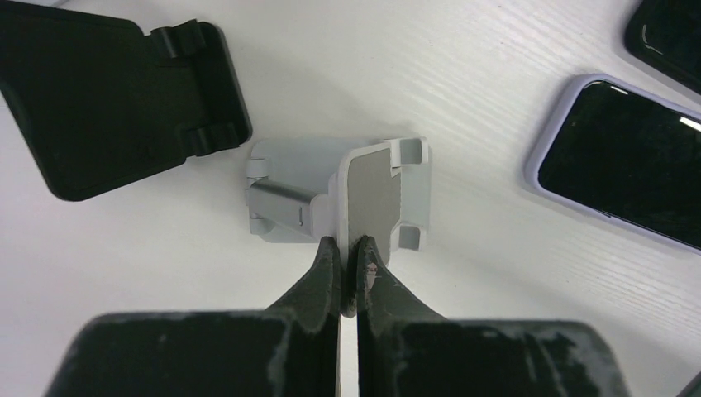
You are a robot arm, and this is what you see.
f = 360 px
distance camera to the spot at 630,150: 21.2 centimeters
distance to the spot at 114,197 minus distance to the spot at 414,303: 15.3 centimeters
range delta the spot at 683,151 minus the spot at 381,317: 14.1 centimeters
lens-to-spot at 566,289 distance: 25.4 centimeters
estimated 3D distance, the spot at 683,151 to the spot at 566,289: 11.1 centimeters
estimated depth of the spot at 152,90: 16.8 centimeters
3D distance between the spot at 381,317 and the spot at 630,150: 21.9 centimeters
